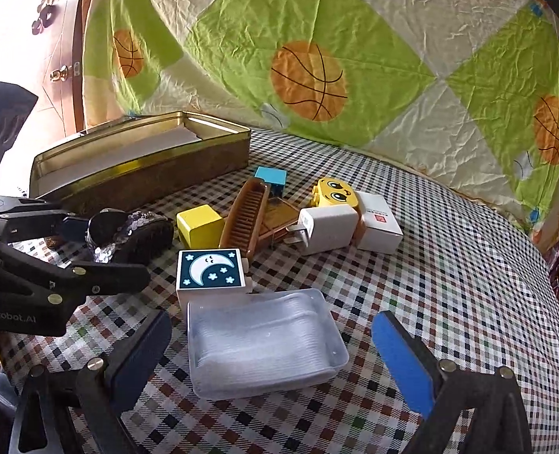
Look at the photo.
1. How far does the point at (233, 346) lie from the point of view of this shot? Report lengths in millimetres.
109 millimetres
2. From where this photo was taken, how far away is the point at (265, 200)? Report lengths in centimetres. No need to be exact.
20 centimetres
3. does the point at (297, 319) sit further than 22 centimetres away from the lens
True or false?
false
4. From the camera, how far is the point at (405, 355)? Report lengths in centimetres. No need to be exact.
7 centimetres
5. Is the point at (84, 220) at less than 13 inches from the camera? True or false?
true
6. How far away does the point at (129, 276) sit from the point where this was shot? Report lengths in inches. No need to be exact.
5 inches
